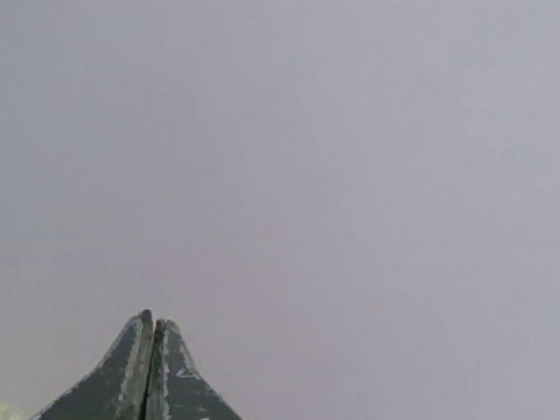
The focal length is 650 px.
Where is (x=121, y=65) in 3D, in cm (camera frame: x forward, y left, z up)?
(59.0, 14.7, 13.4)

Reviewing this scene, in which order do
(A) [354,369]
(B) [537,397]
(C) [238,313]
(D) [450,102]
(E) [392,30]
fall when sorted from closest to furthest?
(E) [392,30] < (D) [450,102] < (C) [238,313] < (A) [354,369] < (B) [537,397]

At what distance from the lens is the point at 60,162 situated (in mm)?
620

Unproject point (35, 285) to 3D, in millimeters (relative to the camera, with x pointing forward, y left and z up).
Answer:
(680, 270, -83)

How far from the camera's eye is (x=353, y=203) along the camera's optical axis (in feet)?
2.366

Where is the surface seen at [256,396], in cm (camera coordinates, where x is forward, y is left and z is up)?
(83.6, 3.1, -24.4)

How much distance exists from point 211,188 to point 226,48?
144 millimetres

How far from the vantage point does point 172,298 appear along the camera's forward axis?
2.396 ft

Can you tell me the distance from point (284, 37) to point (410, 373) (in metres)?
0.487

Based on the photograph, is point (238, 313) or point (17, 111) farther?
point (238, 313)

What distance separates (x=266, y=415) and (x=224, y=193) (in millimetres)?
345

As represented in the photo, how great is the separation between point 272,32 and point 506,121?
10.55 inches

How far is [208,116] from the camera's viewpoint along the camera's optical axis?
0.633m

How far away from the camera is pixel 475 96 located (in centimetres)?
68.7

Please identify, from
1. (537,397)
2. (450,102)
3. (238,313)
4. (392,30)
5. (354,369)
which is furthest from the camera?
(537,397)

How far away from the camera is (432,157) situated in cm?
71.4

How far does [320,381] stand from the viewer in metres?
0.846

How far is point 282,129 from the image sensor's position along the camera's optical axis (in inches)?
25.93

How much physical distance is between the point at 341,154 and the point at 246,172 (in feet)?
0.329

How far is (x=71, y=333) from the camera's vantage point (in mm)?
722

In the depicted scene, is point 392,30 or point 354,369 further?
point 354,369

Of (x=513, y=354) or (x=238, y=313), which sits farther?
(x=513, y=354)

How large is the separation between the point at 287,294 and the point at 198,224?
14.6 cm
